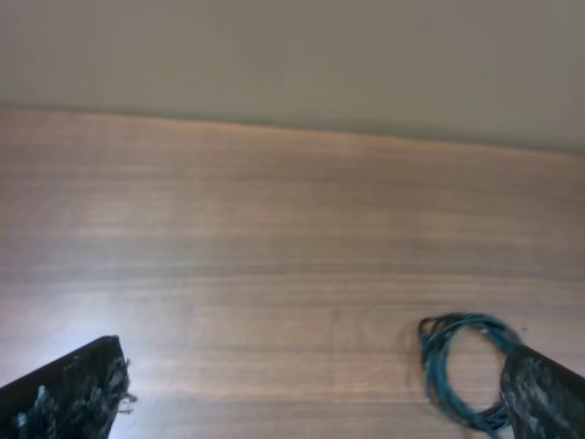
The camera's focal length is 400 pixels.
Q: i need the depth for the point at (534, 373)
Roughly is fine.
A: Close to 3 in.
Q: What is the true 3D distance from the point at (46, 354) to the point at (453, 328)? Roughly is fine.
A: I get 18 in.
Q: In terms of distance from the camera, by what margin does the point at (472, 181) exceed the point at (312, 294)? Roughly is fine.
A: Around 4 in deeper.
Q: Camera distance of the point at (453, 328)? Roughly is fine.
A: Roughly 18 in.
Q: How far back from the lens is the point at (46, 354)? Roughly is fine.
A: 17 in.
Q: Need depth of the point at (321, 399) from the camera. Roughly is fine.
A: It's about 17 in away.
